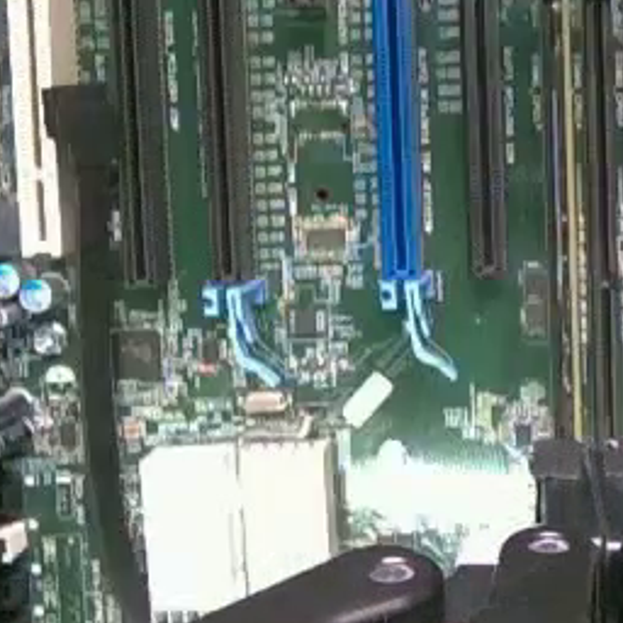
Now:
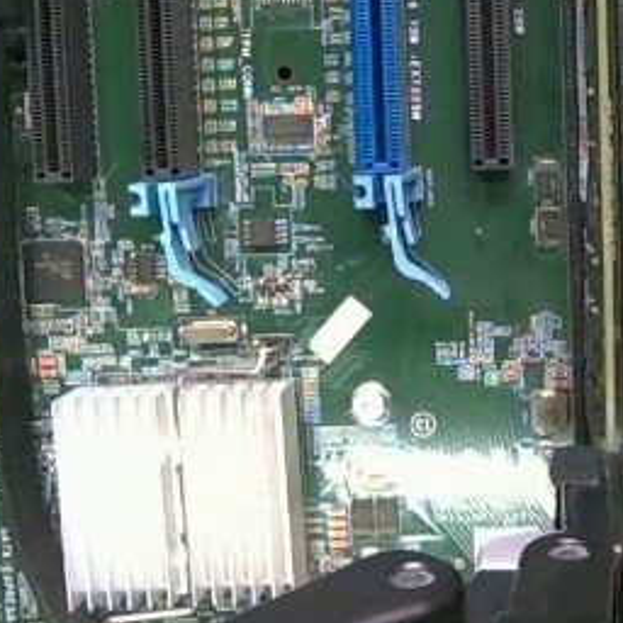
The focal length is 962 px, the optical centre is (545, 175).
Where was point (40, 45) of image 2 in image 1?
[130, 175]
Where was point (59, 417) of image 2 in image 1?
[144, 472]
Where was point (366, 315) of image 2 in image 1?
[388, 387]
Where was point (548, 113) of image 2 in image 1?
[534, 226]
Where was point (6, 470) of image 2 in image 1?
[99, 514]
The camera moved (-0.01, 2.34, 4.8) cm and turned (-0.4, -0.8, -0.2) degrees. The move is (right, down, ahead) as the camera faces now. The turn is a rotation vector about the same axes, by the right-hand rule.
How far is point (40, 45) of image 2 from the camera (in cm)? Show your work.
In image 1: (130, 175)
Lens distortion: small
Without the rotation = (130, 175) rotated by (0.4, 0.8, 0.2) degrees = (146, 167)
Disparity in y = 167 - 45 = 122 px
Pixels from centre = 167 - 175 = -8 px
Depth = (focal length × move down - pixels from centre × move ahead) / disparity = (962 × 2.34 - (-8) × 4.8) / 122 = (2251.08 - (-38.4)) / 122 = 2289.48 / 122 = 18.8 cm
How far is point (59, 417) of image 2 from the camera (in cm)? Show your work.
In image 1: (144, 472)
Lens distortion: small
Without the rotation = (144, 472) rotated by (0.4, 0.8, 0.2) degrees = (159, 462)
Disparity in x = 159 - 59 = 100 px
Pixels from centre = 159 - 545 = -386 px
Depth = (focal length × move right - pixels from centre × move ahead) / disparity = (962 × (-0.01) - (-386) × 4.8) / 100 = (-9.62 - (-1852.8)) / 100 = 1843.18 / 100 = 18.4 cm
